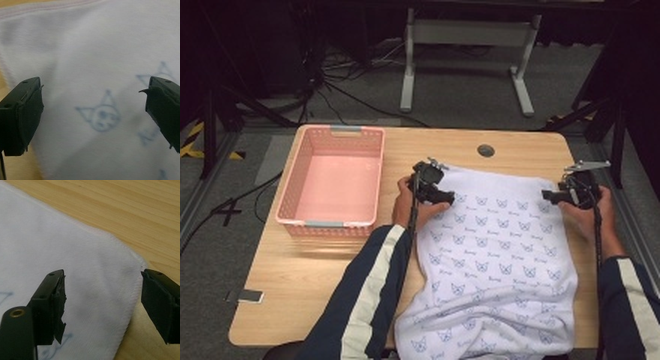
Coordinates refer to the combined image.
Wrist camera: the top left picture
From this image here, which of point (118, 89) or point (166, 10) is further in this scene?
point (166, 10)

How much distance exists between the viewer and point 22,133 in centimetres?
6.8

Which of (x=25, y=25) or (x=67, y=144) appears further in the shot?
(x=25, y=25)

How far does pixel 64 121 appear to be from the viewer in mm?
100

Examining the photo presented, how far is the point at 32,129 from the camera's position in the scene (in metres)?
0.079

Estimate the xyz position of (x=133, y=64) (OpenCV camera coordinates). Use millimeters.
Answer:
(36, -21, 138)

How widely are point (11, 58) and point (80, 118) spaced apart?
0.070m

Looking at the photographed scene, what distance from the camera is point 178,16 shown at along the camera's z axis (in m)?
0.183

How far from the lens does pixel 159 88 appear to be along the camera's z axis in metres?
0.087

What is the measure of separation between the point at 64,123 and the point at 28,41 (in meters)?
0.075

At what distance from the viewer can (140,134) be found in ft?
0.332

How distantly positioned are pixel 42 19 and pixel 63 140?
0.106 m

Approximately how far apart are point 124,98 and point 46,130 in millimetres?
56

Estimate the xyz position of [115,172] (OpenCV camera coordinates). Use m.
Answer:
(0.014, 0.048, 0.094)

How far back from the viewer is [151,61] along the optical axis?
14.4cm

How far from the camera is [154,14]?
0.181 m

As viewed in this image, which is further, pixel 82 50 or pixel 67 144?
pixel 82 50

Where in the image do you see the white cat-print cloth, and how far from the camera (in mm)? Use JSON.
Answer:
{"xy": [119, 56], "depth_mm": 141}
